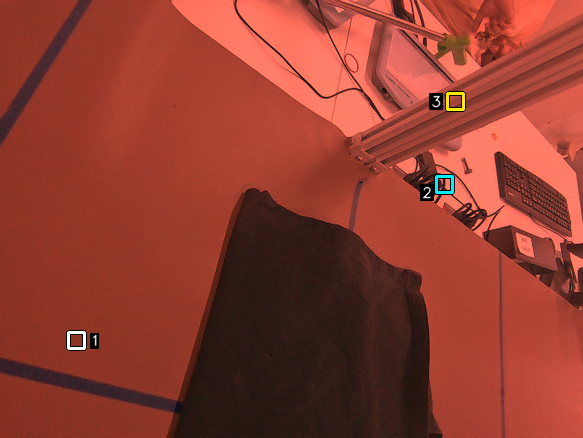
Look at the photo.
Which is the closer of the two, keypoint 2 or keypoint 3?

keypoint 3

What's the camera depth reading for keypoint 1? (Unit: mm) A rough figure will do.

345 mm

